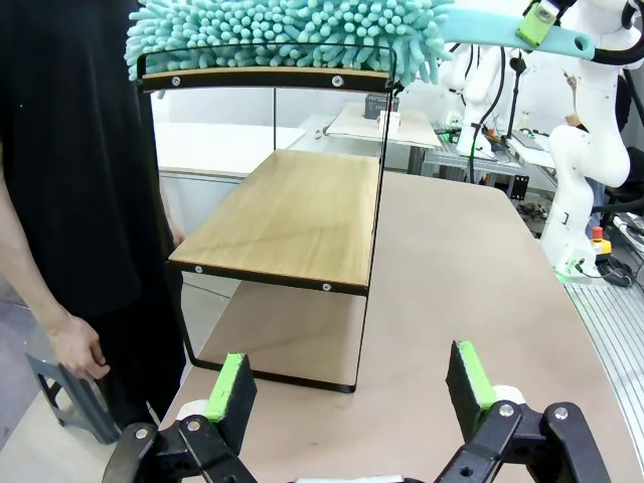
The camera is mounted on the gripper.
Q1. Say how far point (185, 137) is from the person seen at (70, 151). Measure in m.
A1. 1.02 metres

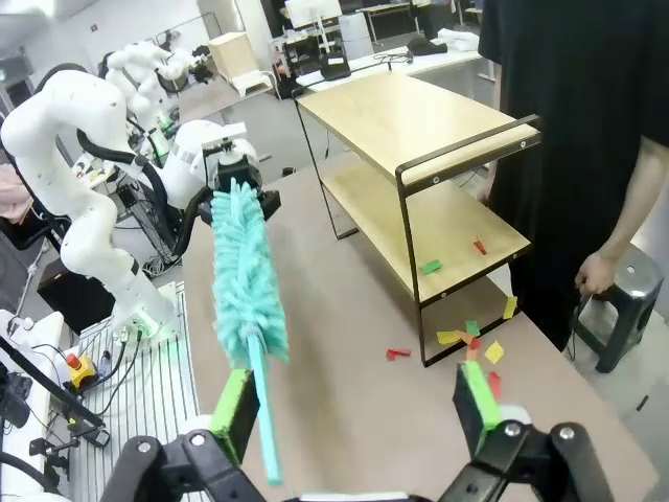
Q2. Say how far the person seen at (585, 126) is from point (49, 46). Measure in m.
A2. 6.87 metres

